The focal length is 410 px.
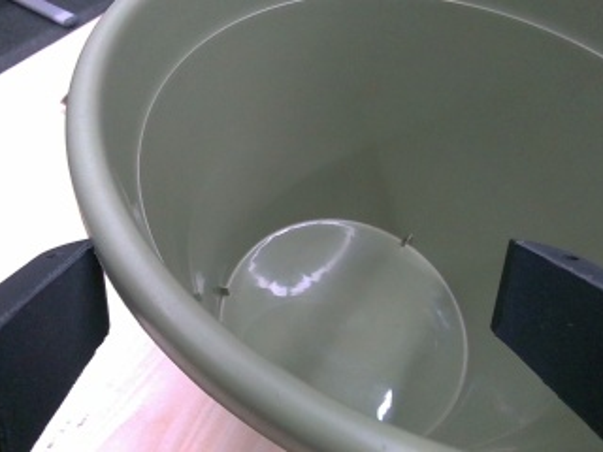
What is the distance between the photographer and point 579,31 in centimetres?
17.2

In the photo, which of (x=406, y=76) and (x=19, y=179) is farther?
(x=19, y=179)

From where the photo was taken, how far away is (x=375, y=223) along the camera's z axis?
216 mm

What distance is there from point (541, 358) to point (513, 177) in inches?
5.08

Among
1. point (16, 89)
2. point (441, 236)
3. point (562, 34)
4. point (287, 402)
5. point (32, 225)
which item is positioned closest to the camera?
point (287, 402)

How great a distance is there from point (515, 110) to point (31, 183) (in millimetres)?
349

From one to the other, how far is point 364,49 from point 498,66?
5.8 cm

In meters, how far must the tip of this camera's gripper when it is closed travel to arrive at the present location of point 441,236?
0.118

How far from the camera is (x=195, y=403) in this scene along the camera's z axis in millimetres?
242

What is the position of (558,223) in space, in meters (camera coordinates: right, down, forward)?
(0.109, -0.001, 0.184)

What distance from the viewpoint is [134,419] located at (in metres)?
0.233

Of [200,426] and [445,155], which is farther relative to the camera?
[200,426]

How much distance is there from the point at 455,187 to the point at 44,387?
187mm

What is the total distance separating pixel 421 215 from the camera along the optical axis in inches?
8.32

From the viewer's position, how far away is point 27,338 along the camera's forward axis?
0.058 meters

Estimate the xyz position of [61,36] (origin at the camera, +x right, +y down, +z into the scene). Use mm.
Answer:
(-962, -760, 1547)

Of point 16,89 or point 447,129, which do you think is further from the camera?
point 16,89

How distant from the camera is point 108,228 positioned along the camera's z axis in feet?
0.250

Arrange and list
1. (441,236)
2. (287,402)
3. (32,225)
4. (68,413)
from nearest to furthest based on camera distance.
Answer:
1. (287,402)
2. (441,236)
3. (68,413)
4. (32,225)

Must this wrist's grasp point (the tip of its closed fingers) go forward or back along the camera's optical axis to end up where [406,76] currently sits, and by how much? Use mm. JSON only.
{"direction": "forward", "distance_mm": 75}

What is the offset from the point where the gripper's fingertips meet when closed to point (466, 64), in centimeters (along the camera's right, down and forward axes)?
(7.3, -7.8, 7.2)

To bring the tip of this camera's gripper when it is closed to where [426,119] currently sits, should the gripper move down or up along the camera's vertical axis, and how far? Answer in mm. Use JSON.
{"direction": "up", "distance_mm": 57}

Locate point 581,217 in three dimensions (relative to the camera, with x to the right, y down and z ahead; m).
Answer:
(0.115, -0.003, 0.179)

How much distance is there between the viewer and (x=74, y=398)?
235 millimetres

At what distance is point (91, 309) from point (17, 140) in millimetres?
362

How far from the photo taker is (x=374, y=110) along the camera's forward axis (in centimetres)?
19.5

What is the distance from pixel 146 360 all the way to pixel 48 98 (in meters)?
0.293
